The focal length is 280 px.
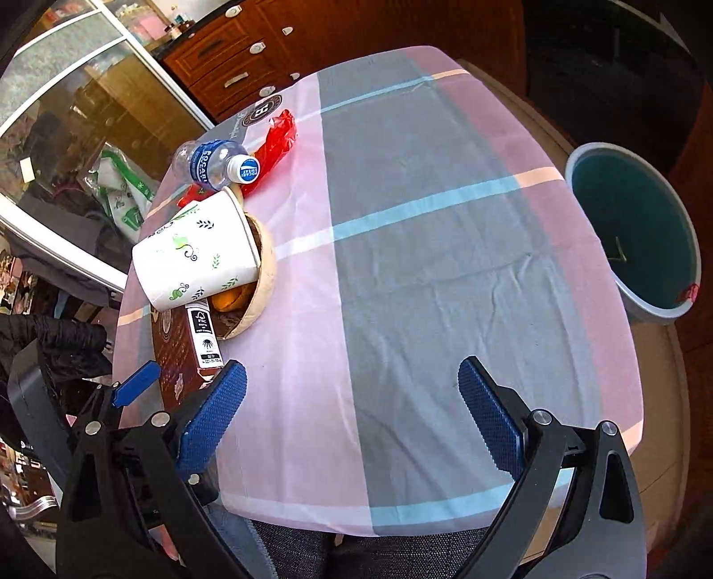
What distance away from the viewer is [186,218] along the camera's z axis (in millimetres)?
145

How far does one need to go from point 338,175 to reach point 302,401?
0.643 feet

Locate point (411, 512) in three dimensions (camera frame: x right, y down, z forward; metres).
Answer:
(0.036, 0.135, 0.120)

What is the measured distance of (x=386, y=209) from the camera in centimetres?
20.7

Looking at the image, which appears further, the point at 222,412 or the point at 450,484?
the point at 450,484

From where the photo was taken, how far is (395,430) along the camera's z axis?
14.6cm

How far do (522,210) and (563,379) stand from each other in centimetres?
12.0

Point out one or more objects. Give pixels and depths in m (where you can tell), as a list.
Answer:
- teal plastic bin (637, 250)
- red plastic wrapper (276, 147): 0.237 m

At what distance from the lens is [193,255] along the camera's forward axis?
0.467 feet

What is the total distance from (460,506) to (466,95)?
1.207 ft

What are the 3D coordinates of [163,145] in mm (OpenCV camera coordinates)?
(-692, -524, 725)

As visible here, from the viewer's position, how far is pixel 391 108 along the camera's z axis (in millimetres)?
259

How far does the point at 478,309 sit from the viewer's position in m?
0.156

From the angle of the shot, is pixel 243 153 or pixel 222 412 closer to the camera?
pixel 222 412

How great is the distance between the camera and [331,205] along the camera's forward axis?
0.750 ft

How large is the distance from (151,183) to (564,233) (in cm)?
115.0

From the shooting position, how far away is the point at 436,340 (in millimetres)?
158

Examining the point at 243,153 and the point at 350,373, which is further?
the point at 243,153
